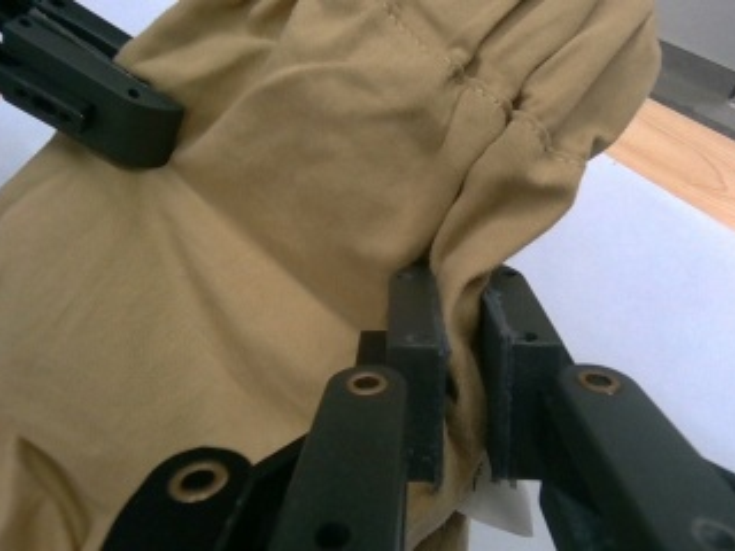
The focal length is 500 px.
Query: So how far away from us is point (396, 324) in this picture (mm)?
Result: Somewhere near 80 millimetres.
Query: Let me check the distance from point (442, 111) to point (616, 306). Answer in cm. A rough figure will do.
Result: That's roughly 16 centimetres.
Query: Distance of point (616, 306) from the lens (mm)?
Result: Maybe 208 millimetres.
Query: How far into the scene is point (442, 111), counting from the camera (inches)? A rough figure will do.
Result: I'd say 4 inches.
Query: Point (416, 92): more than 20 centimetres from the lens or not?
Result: no
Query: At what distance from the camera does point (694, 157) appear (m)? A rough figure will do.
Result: 0.29 metres, roughly.
